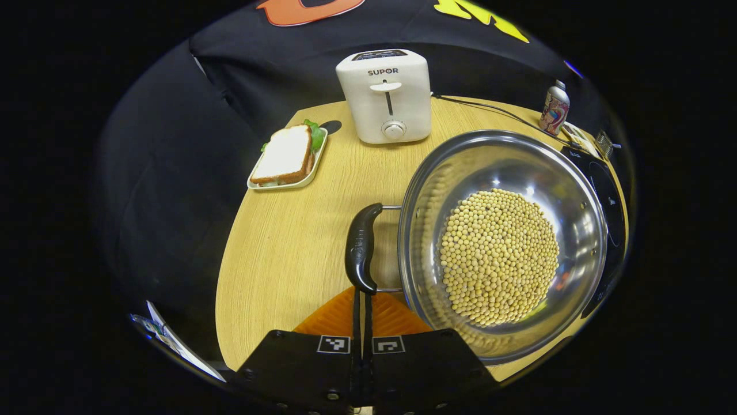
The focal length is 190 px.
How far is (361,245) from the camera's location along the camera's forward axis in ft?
0.43

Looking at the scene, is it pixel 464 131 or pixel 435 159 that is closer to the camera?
pixel 435 159

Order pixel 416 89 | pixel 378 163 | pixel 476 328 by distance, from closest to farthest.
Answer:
pixel 476 328
pixel 416 89
pixel 378 163

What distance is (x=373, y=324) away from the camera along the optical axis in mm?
86

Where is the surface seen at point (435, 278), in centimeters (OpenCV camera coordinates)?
(6.8, 7.7, 16.4)

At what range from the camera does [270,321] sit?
6.43 inches

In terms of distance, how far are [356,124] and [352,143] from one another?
0.171ft

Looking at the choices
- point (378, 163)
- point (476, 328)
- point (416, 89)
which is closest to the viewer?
point (476, 328)

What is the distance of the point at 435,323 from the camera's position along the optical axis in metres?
0.12

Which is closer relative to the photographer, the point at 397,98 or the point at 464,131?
the point at 397,98

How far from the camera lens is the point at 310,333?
0.07 metres

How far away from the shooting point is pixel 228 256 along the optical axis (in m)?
0.22

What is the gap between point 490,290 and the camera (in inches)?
5.67

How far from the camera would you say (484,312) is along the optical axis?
5.25 inches

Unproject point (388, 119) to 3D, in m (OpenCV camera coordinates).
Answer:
(0.030, -0.145, 0.232)

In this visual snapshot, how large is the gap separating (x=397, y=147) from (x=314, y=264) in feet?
0.76

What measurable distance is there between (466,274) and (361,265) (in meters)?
0.12

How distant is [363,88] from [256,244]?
28.1 centimetres

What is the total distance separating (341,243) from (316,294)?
0.07 m

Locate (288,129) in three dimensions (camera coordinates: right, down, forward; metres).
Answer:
(-0.154, -0.176, 0.300)

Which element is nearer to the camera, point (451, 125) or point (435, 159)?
point (435, 159)

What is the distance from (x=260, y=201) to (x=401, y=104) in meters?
0.28

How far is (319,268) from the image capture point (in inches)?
7.73
